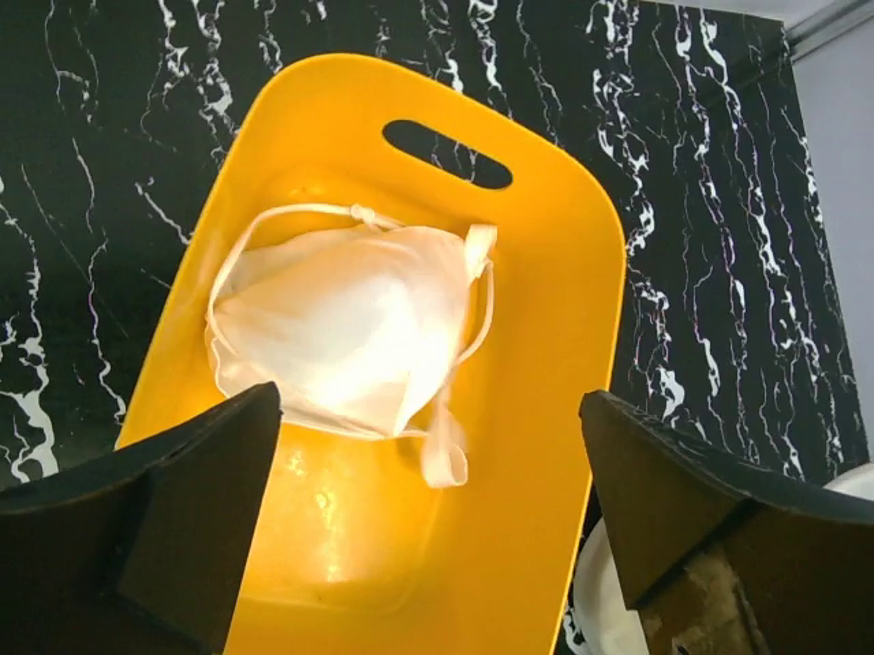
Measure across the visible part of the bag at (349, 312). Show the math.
Real size ≈ 13.7 cm
Opposite edges: (331, 432), (365, 208)
Size in pixels = √((365 - 331)² + (432 - 208)²) = 227 px
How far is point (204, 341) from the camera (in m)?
0.293
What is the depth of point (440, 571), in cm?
34.4
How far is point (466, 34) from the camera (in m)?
0.410
